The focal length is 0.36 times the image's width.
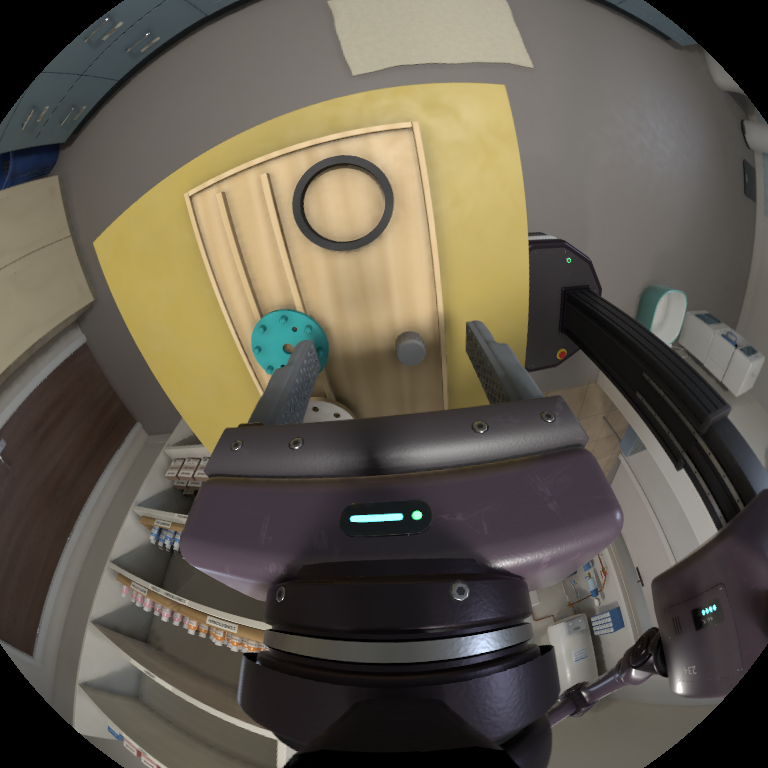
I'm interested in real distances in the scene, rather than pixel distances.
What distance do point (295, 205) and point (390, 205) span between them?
6.7 cm

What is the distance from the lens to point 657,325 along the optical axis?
1.067 metres

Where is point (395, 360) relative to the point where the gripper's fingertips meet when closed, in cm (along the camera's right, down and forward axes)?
(0.7, 0.2, 9.0)

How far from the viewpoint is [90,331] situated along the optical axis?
1.088 meters

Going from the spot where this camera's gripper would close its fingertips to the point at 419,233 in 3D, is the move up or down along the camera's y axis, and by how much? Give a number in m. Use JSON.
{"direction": "up", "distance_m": 0.088}

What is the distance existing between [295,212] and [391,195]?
0.224ft

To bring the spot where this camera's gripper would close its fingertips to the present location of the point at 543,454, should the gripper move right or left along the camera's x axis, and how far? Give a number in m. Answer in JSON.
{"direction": "right", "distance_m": 0.036}

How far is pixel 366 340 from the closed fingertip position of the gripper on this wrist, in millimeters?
82

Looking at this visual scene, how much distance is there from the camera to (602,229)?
840 mm

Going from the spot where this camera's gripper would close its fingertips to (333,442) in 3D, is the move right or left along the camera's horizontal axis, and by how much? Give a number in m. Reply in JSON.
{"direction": "left", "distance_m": 0.017}

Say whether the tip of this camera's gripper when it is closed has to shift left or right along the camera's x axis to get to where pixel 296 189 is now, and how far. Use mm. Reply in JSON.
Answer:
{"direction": "left", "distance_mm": 65}

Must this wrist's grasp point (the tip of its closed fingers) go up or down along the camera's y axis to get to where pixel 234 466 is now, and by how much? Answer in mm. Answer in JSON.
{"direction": "down", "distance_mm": 47}

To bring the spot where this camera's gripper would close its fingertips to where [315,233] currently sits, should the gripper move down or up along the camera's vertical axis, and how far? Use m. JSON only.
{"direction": "up", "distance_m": 0.086}

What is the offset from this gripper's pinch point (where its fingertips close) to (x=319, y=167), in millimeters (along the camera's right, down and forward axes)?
(-48, -124, -15)

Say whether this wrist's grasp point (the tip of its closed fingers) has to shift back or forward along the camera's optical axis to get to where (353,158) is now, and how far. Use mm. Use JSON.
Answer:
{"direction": "back", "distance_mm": 18}

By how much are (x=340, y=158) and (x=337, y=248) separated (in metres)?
0.067

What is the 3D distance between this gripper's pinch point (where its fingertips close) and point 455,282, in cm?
9.8

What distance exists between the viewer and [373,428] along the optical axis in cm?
7.6

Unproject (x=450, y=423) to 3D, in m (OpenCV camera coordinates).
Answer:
(0.018, 0.011, 0.073)

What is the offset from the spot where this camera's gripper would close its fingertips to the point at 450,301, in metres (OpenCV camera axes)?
(0.053, -0.047, 0.064)
